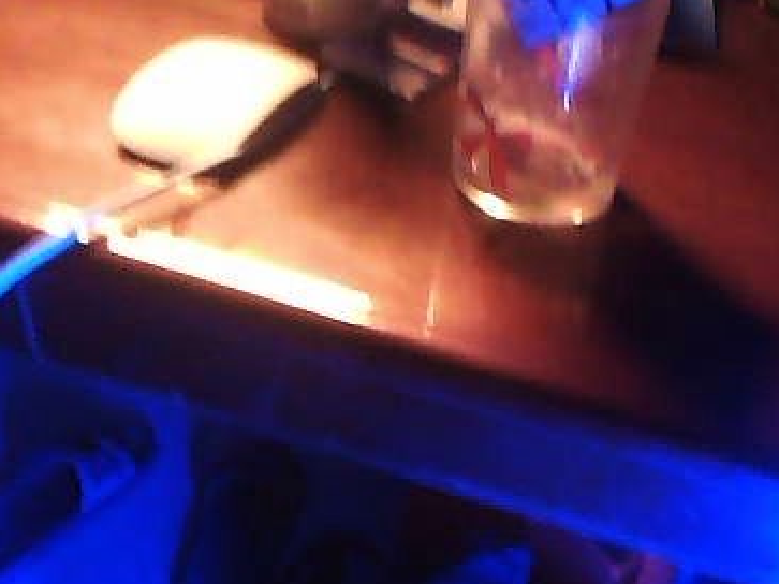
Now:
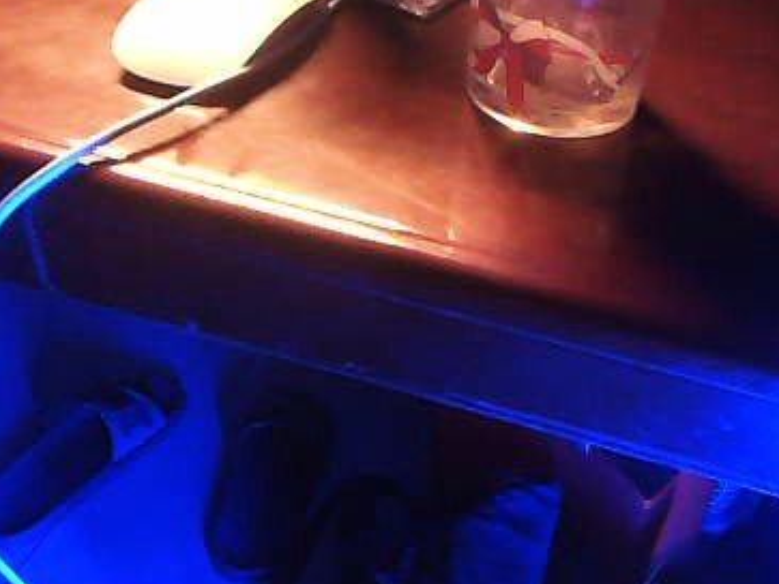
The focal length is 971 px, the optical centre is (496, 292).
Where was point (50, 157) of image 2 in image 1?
[48, 231]
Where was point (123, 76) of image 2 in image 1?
[121, 150]
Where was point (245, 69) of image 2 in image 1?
[241, 151]
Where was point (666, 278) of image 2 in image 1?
[637, 366]
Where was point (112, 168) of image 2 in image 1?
[109, 245]
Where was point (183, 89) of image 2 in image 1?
[179, 167]
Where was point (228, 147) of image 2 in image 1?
[221, 224]
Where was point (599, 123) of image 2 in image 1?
[577, 210]
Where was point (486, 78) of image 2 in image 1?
[470, 164]
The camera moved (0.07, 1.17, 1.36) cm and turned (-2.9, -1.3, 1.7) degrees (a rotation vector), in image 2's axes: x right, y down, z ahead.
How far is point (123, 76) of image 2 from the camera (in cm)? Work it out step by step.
In image 1: (121, 150)
Lens distortion: small
Corrected for the turn = (121, 150) rotated by (2.9, 1.3, -1.7) degrees = (138, 112)
Shift in y = 112 - 76 = 36 px
Pixels from centre = 112 - 292 = -180 px
Depth = (focal length * move down - pixels from centre * move ahead) / shift = (971 * 1.17 - (-180) * 1.36) / 36 = (1136.07 - (-244.8)) / 36 = 1380.87 / 36 = 38.4 cm
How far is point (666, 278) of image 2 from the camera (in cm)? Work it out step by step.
In image 1: (637, 366)
Lens distortion: small
Corrected for the turn = (637, 366) rotated by (2.9, 1.3, -1.7) degrees = (661, 312)
Shift in y = 312 - 278 = 34 px
Pixels from centre = 312 - 292 = 20 px
Depth = (focal length * move down - pixels from centre * move ahead) / shift = (971 * 1.17 - 20 * 1.36) / 34 = (1136.07 - 27.2) / 34 = 1108.87 / 34 = 32.6 cm
